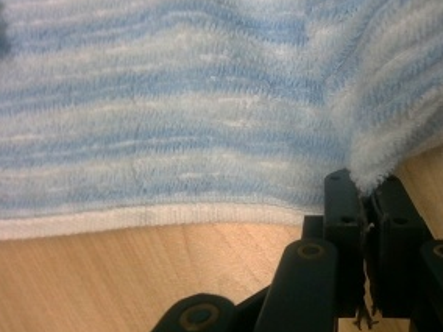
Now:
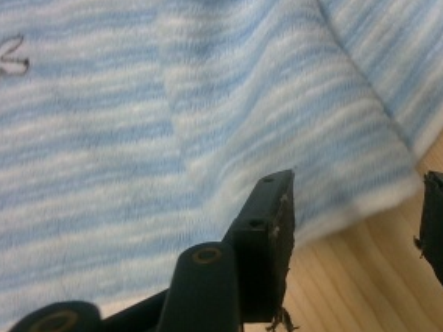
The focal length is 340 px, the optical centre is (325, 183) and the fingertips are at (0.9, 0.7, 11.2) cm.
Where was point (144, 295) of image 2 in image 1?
[241, 204]
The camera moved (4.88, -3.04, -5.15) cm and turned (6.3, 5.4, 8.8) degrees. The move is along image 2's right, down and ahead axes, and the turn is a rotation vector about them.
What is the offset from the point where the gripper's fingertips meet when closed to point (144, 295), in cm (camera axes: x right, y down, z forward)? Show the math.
Match in image 1: (241, 204)
Lens distortion: small
Without the rotation = (241, 204) rotated by (-6.3, -5.4, -8.8) degrees = (212, 259)
Disparity in x = 212 - 144 = 68 px
Pixels from centre = 212 - 325 = -113 px
Depth = (focal length * move right - pixels from centre * move ahead) / disparity = (340 * 4.88 - (-113) * (-5.15)) / 68 = (1659.2 - 581.95) / 68 = 1077.25 / 68 = 15.8 cm
Right of the camera = (x - centre x) * depth / focal length = (144 - 325) * 15.8 / 340 = -8.4 cm
Down from the camera = (y - centre y) * depth / focal length = (295 - 183) * 15.8 / 340 = 5.2 cm
From the fingertips = (right, down, depth) - fingertips = (-8.4, 5.2, 15.8) - (0.9, 0.7, 11.2) = (-9.3, 4.5, 4.6) cm
Would the fingertips close on that exact spot? no
